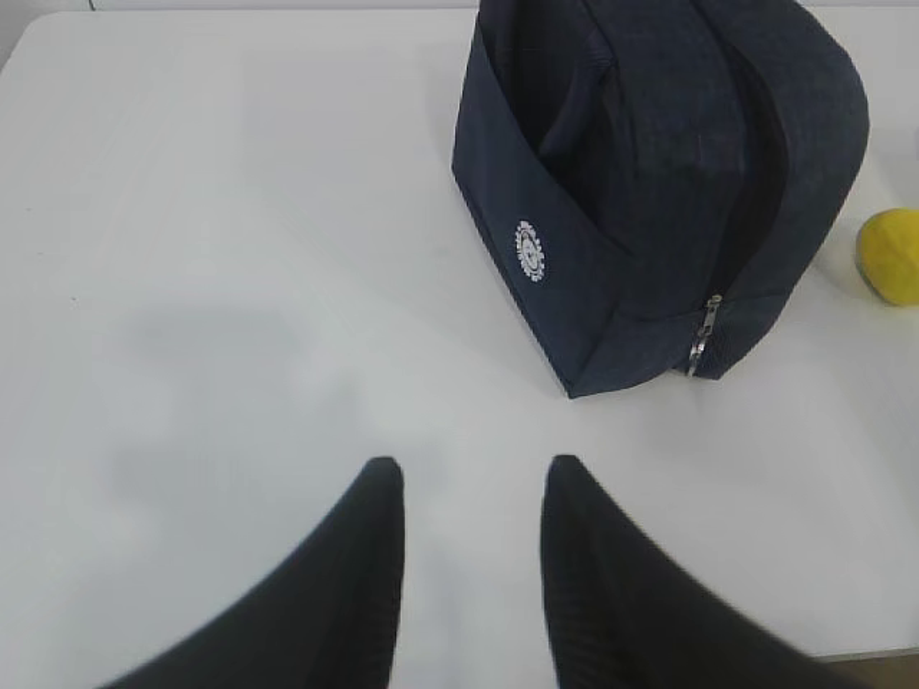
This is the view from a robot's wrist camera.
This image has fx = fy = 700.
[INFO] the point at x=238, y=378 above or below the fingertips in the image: above
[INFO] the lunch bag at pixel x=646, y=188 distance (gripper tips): 17.8cm
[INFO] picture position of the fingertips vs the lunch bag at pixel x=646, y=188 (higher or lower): lower
